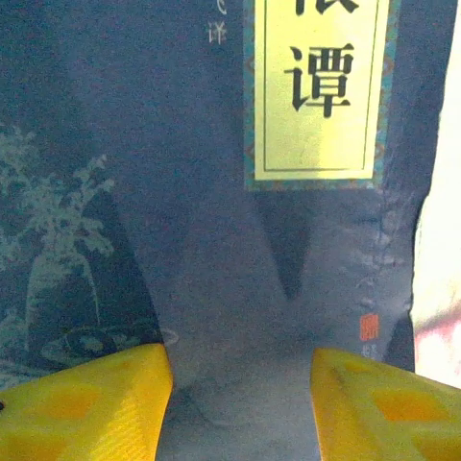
> Robot self-check: advance 0.04 m in gripper direction; still short of the dark blue book at (164, 192)?
(A) No (B) Yes
A
> Say whether the arm needs to shift left or right to align with the dark blue book at (164, 192).
(A) right (B) left
B
> Up-down offset from the TCP line to the dark blue book at (164, 192), per the wrist camera?
(A) up by 0.040 m (B) down by 0.040 m
A
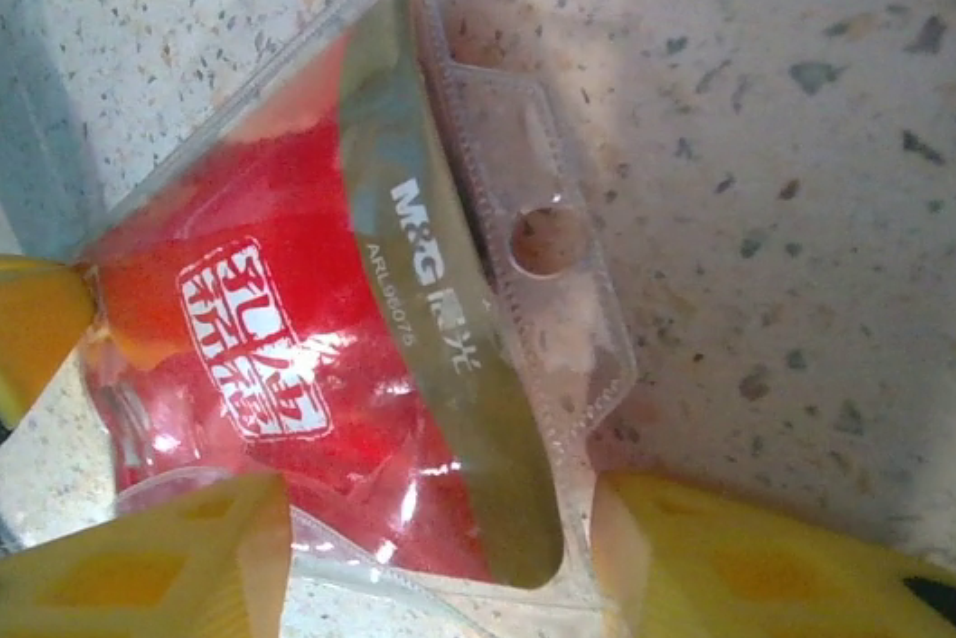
> Robot self-check: advance 0.06 m in gripper direction; still short of the packet at (264, 293)?
(A) Yes (B) No
B
> Say whether the arm needs to shift left or right to align with the packet at (264, 293).
(A) right (B) left
B
> Up-down offset from the TCP line to the packet at (264, 293), per the wrist camera? [m]
Up by 0.013 m.
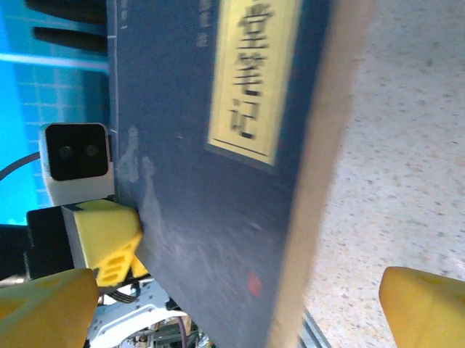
> Up-down offset from the TCP line to the cover at (211, 167), per the wrist camera?
(A) down by 0.031 m (B) up by 0.031 m
B
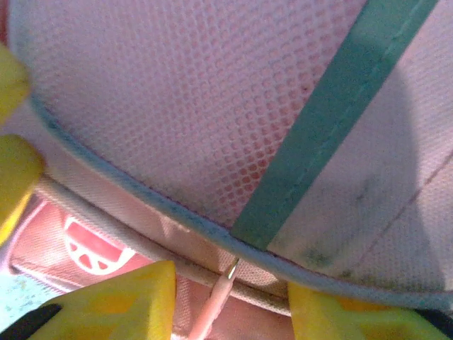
> Up-down offset from the TCP line to the teal strap, per the wrist camera?
(A) down by 0.058 m (B) up by 0.058 m
B
